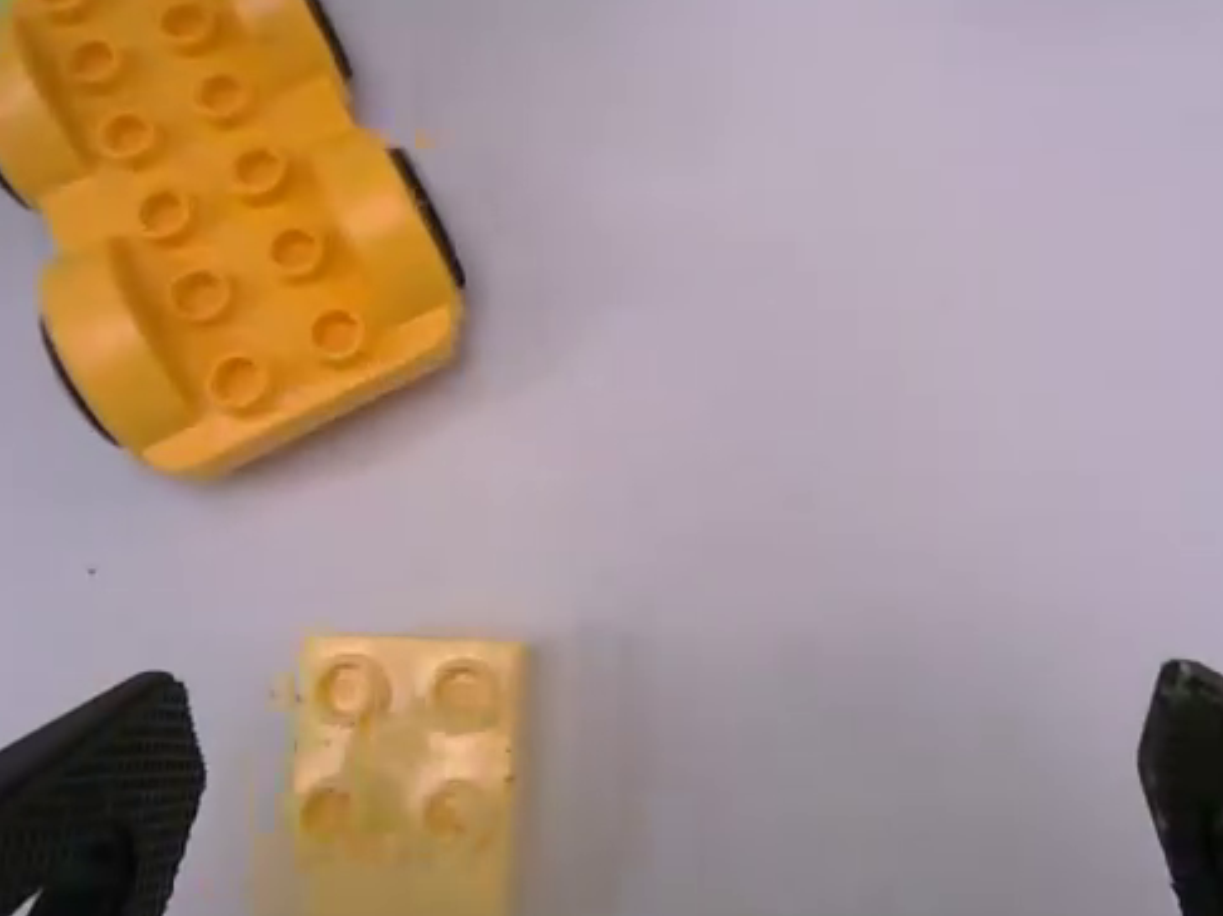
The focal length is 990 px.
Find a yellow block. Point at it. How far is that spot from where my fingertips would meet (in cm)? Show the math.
Where the fingertips would meet: pixel (667, 723), depth ≈ 9.5 cm
Yellow block: pixel (401, 788), depth ≈ 13.3 cm
Ahead = object depth - fingertip depth = 13.3 - 9.5 = 3.8 cm
Right of the fingertips ≈ -3.6 cm
Down from the fingertips ≈ 2.3 cm
Distance = √(ahead² + right² + down²) = √(3.8² + (-3.6)² + 2.3²) = 5.7 cm
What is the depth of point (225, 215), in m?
0.16
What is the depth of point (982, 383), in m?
0.18
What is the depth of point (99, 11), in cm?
16.6
